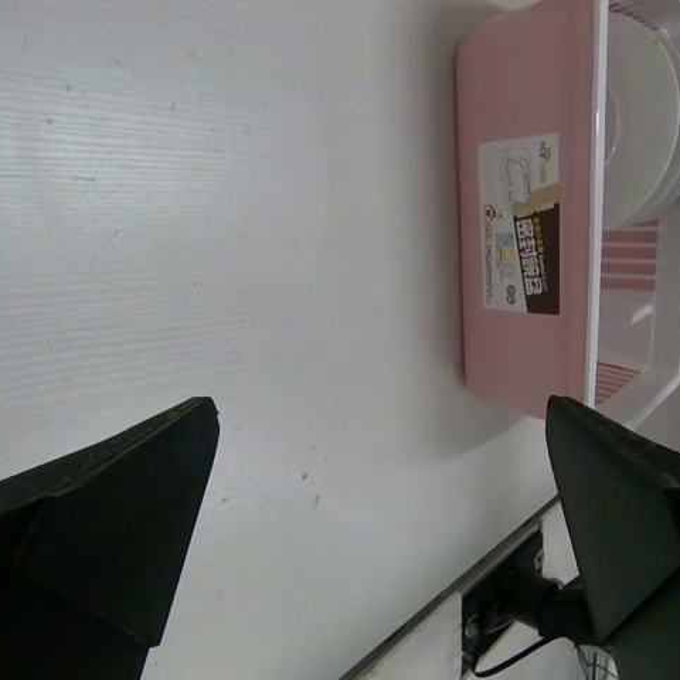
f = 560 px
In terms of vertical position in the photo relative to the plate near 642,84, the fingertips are further down.
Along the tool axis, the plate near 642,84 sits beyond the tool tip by 340 millimeters.
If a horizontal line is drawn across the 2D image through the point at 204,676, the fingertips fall above it.
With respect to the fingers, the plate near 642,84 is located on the right.
